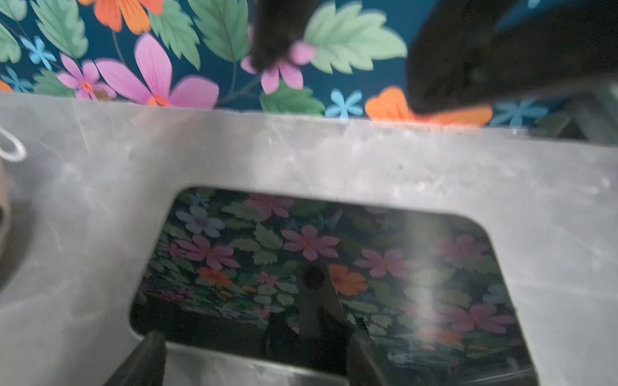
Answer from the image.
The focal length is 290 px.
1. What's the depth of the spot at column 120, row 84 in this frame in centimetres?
26.1
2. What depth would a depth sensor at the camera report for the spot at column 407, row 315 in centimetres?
11.7
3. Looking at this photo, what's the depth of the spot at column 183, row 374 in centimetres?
10.1
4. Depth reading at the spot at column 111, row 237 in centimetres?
13.1
